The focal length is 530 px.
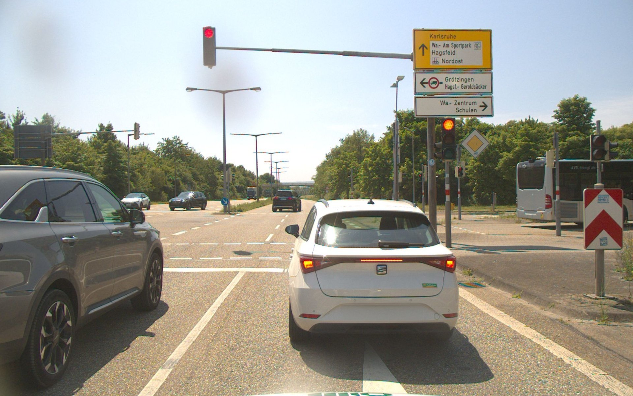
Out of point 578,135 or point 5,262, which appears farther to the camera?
point 578,135

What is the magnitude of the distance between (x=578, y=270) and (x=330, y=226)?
6483mm

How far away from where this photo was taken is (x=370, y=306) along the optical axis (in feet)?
15.6

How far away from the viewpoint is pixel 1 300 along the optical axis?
11.6ft

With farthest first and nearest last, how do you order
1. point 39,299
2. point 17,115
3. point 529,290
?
point 17,115 → point 529,290 → point 39,299

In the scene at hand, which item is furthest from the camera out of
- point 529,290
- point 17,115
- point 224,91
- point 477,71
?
point 17,115

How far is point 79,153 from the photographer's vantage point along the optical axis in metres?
62.7

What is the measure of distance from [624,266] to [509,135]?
5018cm

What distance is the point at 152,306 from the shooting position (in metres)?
6.88

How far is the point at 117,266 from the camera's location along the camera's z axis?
220 inches

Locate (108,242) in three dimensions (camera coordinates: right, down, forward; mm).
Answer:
(-2164, 464, 5410)

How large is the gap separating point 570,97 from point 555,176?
3622cm

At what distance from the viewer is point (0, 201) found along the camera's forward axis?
3.92 m

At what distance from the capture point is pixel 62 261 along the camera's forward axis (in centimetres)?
432

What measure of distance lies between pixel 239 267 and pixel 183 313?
14.1ft

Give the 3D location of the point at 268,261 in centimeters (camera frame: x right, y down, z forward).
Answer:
(-120, 145, 1212)

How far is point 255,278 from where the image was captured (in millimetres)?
9785

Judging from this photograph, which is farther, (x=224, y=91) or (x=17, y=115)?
(x=17, y=115)

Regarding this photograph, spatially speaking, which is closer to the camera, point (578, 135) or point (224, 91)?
point (224, 91)

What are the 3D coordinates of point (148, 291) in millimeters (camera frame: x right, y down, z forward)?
(-2176, 1165, 6709)

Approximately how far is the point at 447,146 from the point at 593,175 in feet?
38.6

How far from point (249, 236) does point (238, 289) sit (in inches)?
427

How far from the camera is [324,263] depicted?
4863mm
